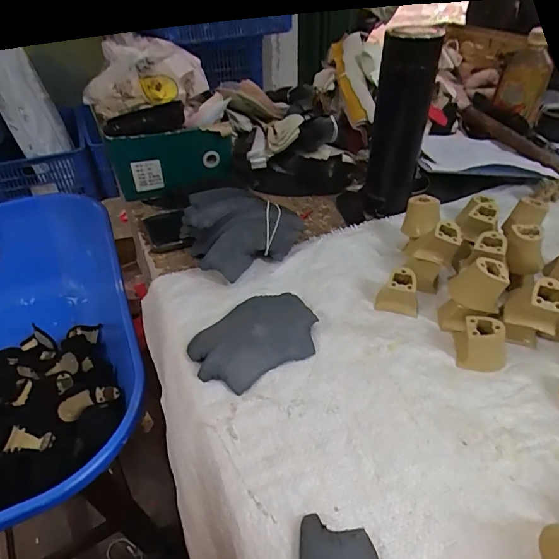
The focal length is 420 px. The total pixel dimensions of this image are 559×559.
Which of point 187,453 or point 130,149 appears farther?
point 130,149

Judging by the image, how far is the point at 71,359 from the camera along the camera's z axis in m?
0.608

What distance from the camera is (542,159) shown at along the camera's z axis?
64.7 centimetres

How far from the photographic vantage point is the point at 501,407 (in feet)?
1.151

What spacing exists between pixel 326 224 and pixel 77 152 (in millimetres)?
1471

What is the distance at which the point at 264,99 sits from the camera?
29.41 inches

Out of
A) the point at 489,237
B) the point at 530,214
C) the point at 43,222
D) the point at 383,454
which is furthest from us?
the point at 43,222

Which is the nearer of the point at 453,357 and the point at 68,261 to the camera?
the point at 453,357

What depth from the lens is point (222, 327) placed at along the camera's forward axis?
0.406 meters

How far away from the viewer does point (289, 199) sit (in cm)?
62.9

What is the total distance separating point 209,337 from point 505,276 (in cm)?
28.4

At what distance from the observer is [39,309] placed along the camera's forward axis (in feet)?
2.645

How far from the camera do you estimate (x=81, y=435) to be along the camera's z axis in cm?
49.8

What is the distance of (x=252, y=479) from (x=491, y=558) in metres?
0.164

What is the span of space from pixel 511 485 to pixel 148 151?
53.7 centimetres

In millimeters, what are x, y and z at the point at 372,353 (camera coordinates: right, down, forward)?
(89, 71, 399)

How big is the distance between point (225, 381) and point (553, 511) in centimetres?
26.0

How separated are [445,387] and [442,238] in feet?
0.520

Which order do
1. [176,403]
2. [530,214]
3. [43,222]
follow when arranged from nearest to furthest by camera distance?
[176,403], [530,214], [43,222]

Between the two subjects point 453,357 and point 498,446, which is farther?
point 453,357

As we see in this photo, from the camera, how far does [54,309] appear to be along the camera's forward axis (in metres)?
0.795

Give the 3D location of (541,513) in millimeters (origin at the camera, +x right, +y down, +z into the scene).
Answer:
(182, 163, 288)

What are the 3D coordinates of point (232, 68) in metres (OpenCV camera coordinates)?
(-0.300, -1.345, 2.646)
